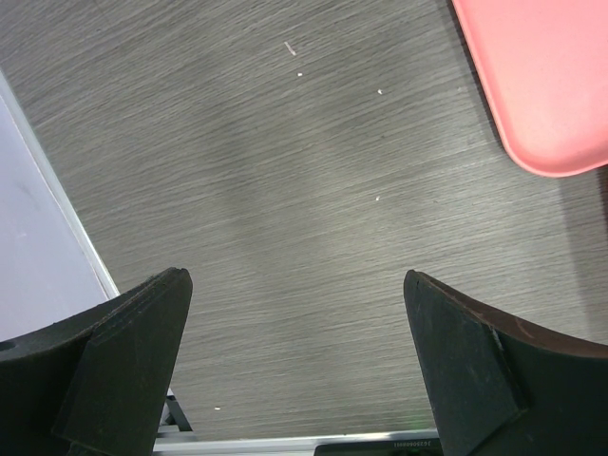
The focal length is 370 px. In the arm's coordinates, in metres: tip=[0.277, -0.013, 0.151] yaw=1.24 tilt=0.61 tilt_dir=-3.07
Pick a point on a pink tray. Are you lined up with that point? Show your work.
Pink tray: pixel (539, 51)
Spot straight below the gripper: (347, 198)
Offset right in the picture ≈ 0.109 m
Offset up in the picture ≈ 0.096 m
Picture right, in the arm's axes = (cos(yaw), sin(yaw)) = (cos(1.24), sin(1.24)) = (0.325, 0.946)
Picture up, in the arm's axes = (-sin(yaw), cos(yaw)) = (-0.946, 0.325)
Move = offset right * picture right + offset up * picture up = 0.109 * (0.325, 0.946) + 0.096 * (-0.946, 0.325) = (-0.055, 0.134) m
Target = tip + move = (0.277, -0.013) + (-0.055, 0.134) = (0.222, 0.121) m
Length of the move = sqrt((-0.055)^2 + 0.134^2) = 0.145 m
Lined up (within 0.02 m)? 0.145 >= 0.02, so no
